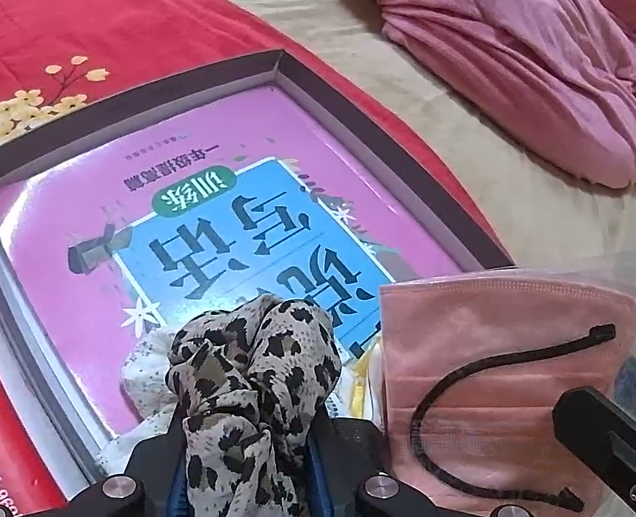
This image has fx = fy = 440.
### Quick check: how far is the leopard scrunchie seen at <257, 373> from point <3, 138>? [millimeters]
roughly 245 millimetres

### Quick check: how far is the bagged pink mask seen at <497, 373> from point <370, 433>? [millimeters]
roughly 47 millimetres

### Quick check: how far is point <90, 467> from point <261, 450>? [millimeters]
roughly 88 millimetres

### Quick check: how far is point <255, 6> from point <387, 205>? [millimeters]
roughly 276 millimetres

